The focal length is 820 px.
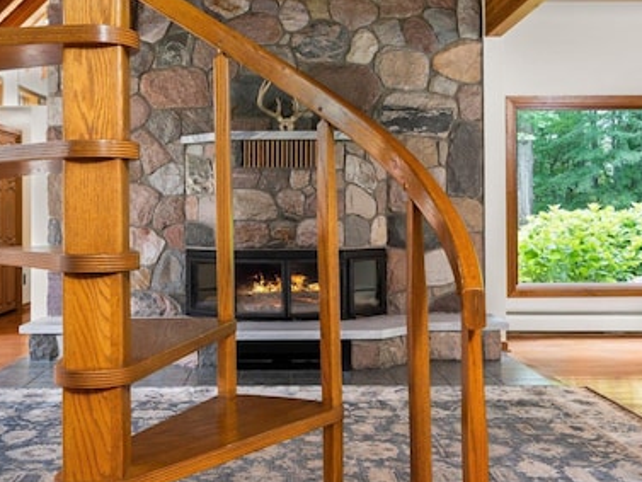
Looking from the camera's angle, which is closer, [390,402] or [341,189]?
[390,402]

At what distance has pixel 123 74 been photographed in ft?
4.84

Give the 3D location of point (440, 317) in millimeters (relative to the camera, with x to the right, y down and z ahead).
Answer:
(803, 514, 5642)

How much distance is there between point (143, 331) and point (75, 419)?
44 centimetres

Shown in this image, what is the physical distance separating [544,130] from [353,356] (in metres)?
2.85

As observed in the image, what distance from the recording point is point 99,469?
1.50 m

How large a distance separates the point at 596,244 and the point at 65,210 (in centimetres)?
619

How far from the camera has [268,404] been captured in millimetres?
1998

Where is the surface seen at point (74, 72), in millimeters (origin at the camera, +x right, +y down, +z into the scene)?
(-445, -303, 1445)

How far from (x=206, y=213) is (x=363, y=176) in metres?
1.09

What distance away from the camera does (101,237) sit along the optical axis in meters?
1.47

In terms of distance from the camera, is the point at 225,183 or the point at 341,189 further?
the point at 341,189

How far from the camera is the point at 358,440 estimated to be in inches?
146

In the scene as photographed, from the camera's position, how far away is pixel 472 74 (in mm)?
5784

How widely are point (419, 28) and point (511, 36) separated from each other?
52.3 inches

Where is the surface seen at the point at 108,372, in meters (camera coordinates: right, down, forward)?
(-0.38, 0.24, 1.48)

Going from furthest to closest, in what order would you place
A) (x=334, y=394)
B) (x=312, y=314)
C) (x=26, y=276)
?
1. (x=26, y=276)
2. (x=312, y=314)
3. (x=334, y=394)

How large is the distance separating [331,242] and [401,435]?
206cm

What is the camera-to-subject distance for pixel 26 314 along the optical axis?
9048 millimetres

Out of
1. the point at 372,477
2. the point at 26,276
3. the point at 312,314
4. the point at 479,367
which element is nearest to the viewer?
the point at 479,367

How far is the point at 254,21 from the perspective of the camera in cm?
573

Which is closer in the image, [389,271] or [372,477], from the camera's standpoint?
[372,477]

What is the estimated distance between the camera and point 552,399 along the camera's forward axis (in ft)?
14.8
